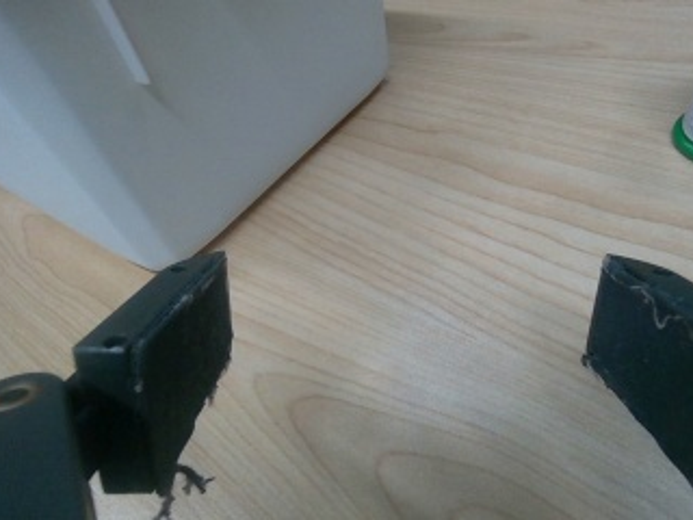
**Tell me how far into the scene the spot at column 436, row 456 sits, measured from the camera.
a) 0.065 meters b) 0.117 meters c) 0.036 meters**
b

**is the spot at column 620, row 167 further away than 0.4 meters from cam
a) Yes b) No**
b

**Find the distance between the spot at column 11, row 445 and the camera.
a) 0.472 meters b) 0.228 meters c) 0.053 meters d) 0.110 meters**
c

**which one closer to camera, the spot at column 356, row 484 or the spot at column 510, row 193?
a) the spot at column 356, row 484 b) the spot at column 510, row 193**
a

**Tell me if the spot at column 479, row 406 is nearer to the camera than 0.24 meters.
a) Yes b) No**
a

